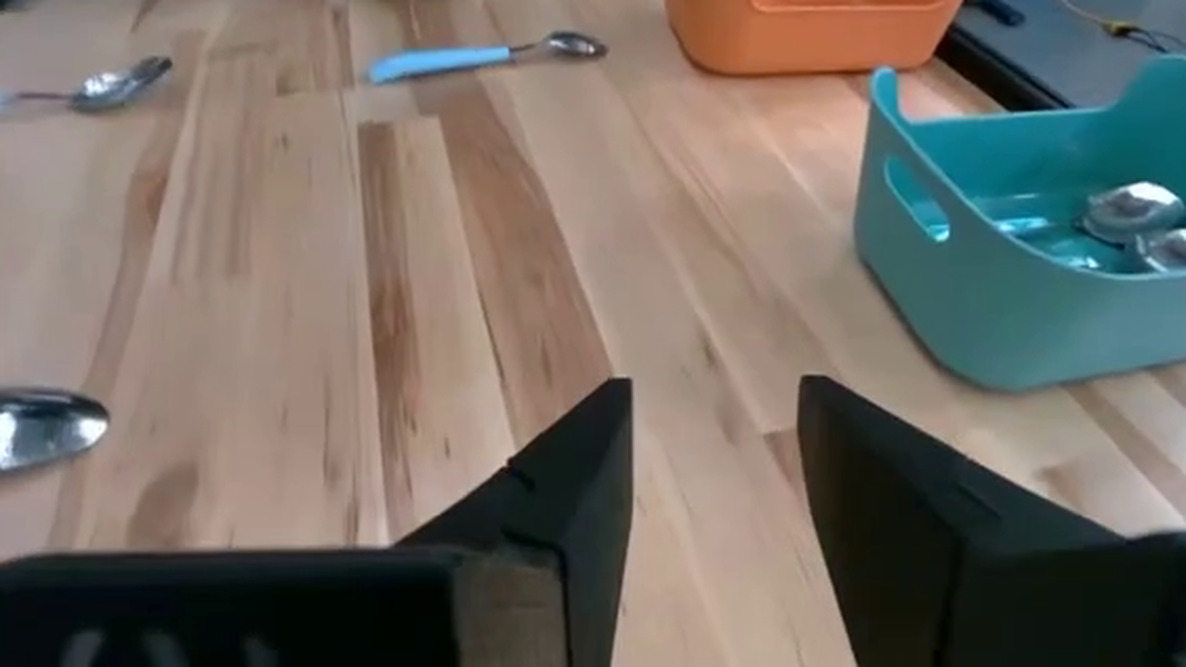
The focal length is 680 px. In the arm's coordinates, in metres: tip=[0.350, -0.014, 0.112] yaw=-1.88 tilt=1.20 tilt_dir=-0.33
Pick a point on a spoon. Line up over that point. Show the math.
Spoon: at (570, 45)
Going straight down, the gripper lands: below the image
Gap right in the image ≈ -0.064 m
Gap up in the image ≈ 0.383 m
Image right, in the arm's axes = (cos(yaw), sin(yaw)) = (cos(-1.88), sin(-1.88)) = (-0.304, -0.953)
Image up, in the arm's axes = (-sin(yaw), cos(yaw)) = (0.953, -0.304)
Move = gap right · image right + gap up · image up = -0.064 · (-0.304, -0.953) + 0.383 · (0.953, -0.304) = (0.384, -0.055) m
Target = tip + move = (0.350, -0.014) + (0.384, -0.055) = (0.734, -0.069) m
Distance to move = √(0.384² + (-0.055)²) = 0.388 m
Lined up already (within 0.02 m)? 0.388 ≥ 0.02, so no
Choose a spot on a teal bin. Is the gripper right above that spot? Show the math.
Teal bin: at (1025, 320)
Going straight down, the gripper lands: below the image
Gap right in the image ≈ 0.126 m
Gap up in the image ≈ 0.105 m
Image right, in the arm's axes = (cos(yaw), sin(yaw)) = (cos(-1.88), sin(-1.88)) = (-0.304, -0.953)
Image up, in the arm's axes = (-sin(yaw), cos(yaw)) = (0.953, -0.304)
Move = gap right · image right + gap up · image up = 0.126 · (-0.304, -0.953) + 0.105 · (0.953, -0.304) = (0.062, -0.152) m
Target = tip + move = (0.350, -0.014) + (0.062, -0.152) = (0.412, -0.166) m
Distance to move = √(0.062² + (-0.152)²) = 0.164 m
Lined up (within 0.02 m)? 0.164 ≥ 0.02, so no
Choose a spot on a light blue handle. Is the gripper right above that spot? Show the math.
Light blue handle: at (425, 59)
Going straight down, the gripper lands: below the image
Gap right in the image ≈ -0.149 m
Gap up in the image ≈ 0.338 m
Image right, in the arm's axes = (cos(yaw), sin(yaw)) = (cos(-1.88), sin(-1.88)) = (-0.304, -0.953)
Image up, in the arm's axes = (-sin(yaw), cos(yaw)) = (0.953, -0.304)
Move = gap right · image right + gap up · image up = -0.149 · (-0.304, -0.953) + 0.338 · (0.953, -0.304) = (0.367, 0.039) m
Target = tip + move = (0.350, -0.014) + (0.367, 0.039) = (0.717, 0.025) m
Distance to move = √(0.367² + 0.039²) = 0.369 m
Lined up (within 0.02 m)? 0.369 ≥ 0.02, so no
